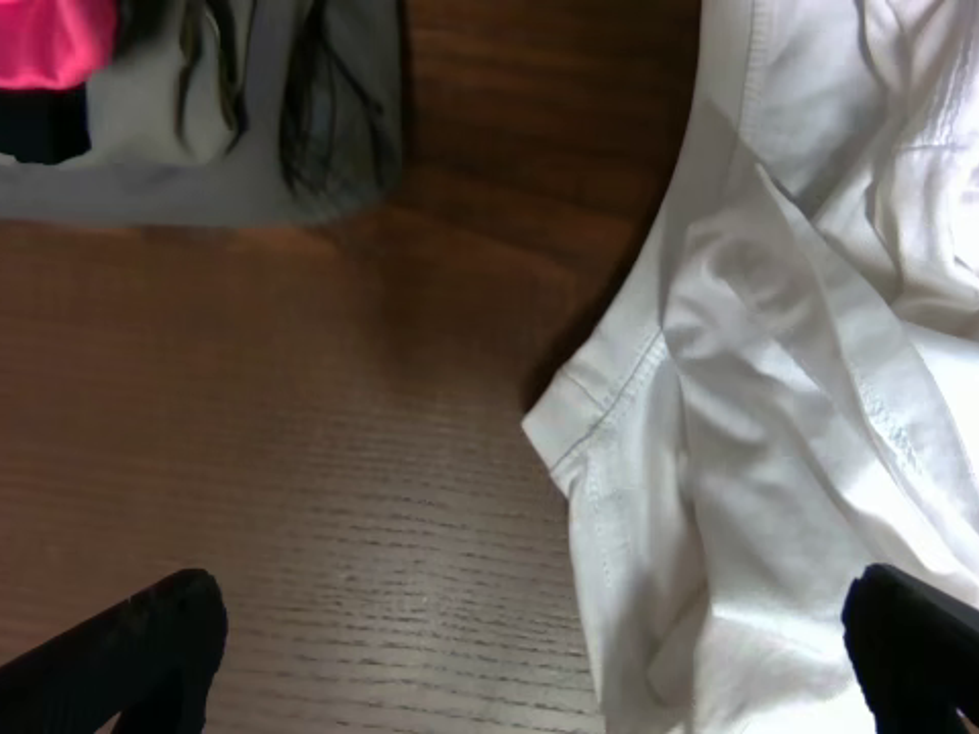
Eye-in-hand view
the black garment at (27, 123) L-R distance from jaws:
11 cm to the left.
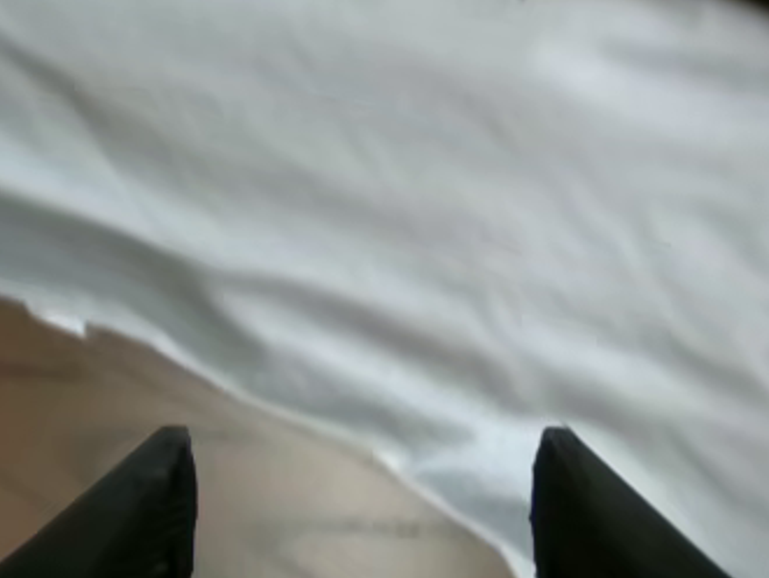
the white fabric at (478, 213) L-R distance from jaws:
4 cm to the right.
